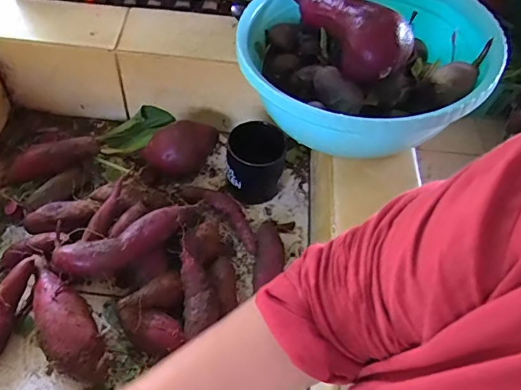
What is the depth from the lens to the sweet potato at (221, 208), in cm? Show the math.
Edge pixels: (180, 187), (256, 250)
True span across the line of sight ≈ 14.0 cm
Span in pixels = √((256 - 180)² + (250 - 187)²) = 99 px
Focal length ≈ 460 px
Distance = focal length × true span / span in pixels = 460 × 14.0 / 99 = 65.1 cm
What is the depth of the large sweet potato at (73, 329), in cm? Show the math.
Edge pixels: (38, 260), (90, 384)
True span across the line of sight ≈ 15.7 cm
Span in pixels = √((90 - 38)² + (384 - 260)²) = 134 px
Distance = focal length × true span / span in pixels = 460 × 15.7 / 134 = 53.9 cm
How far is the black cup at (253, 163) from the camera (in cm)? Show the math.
Edge pixels: (256, 121), (256, 204)
True span across the line of sight ≈ 12.1 cm
Span in pixels = 204 - 121 = 83 px
Distance = focal length × true span / span in pixels = 460 × 12.1 / 83 = 67.1 cm
